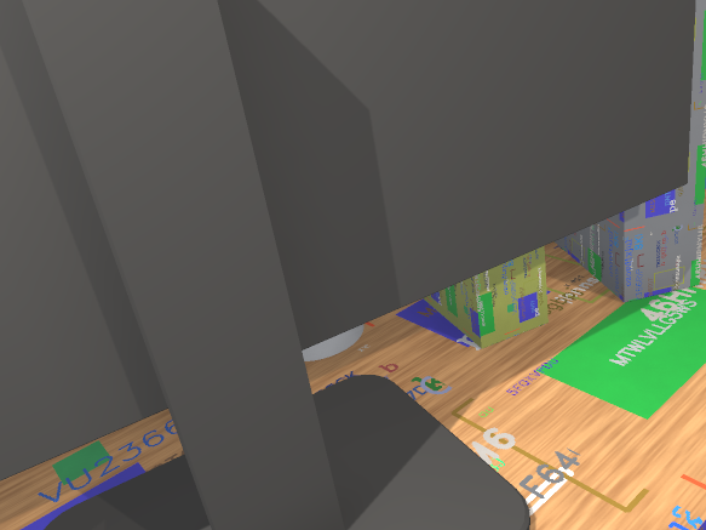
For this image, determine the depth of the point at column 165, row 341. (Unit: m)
From the viewpoint of this photo, the point at column 165, row 341 is 0.243 m away.

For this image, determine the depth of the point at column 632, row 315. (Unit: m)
From the viewpoint of this photo, the point at column 632, row 315 is 0.455 m away.

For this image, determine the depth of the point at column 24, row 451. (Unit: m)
From the viewpoint of this photo, the point at column 24, row 451 is 0.259 m away.

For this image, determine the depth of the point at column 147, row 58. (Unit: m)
From the viewpoint of this photo, the point at column 147, row 58 is 0.211 m away.

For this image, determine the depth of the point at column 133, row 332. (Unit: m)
From the viewpoint of this photo, the point at column 133, row 332 is 0.264 m away.

